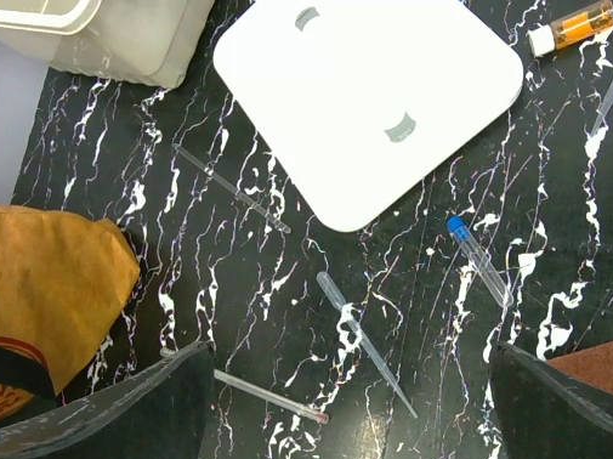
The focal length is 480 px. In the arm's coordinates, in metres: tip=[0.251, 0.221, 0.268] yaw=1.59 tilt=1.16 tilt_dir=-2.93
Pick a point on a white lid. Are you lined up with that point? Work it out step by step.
White lid: pixel (540, 39)
Where the gripper would land if lowered straight down: (488, 392)
Offset right in the picture ≈ 0.068 m
Offset up in the picture ≈ 0.281 m
Picture right, in the arm's axes = (cos(yaw), sin(yaw)) = (cos(1.59), sin(1.59)) = (-0.019, 1.000)
Picture up, in the arm's axes = (-sin(yaw), cos(yaw)) = (-1.000, -0.019)
Move = offset right × picture right + offset up × picture up = 0.068 × (-0.019, 1.000) + 0.281 × (-1.000, -0.019) = (-0.282, 0.063) m
New position = tip + move = (0.251, 0.221) + (-0.282, 0.063) = (-0.031, 0.284) m
Distance to move = √((-0.282)² + 0.063²) = 0.289 m
Lined up (within 0.02 m)? 0.289 ≥ 0.02, so no
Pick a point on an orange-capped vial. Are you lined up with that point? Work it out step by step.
Orange-capped vial: pixel (589, 21)
Where the gripper would land if lowered straight down: (488, 392)
Offset right in the picture ≈ 0.107 m
Offset up in the picture ≈ 0.294 m
Picture right, in the arm's axes = (cos(yaw), sin(yaw)) = (cos(1.59), sin(1.59)) = (-0.019, 1.000)
Picture up, in the arm's axes = (-sin(yaw), cos(yaw)) = (-1.000, -0.019)
Move = offset right × picture right + offset up × picture up = 0.107 × (-0.019, 1.000) + 0.294 × (-1.000, -0.019) = (-0.296, 0.101) m
New position = tip + move = (0.251, 0.221) + (-0.296, 0.101) = (-0.045, 0.322) m
Distance to move = √((-0.296)² + 0.101²) = 0.313 m
Lined up (within 0.02 m)? 0.313 ≥ 0.02, so no
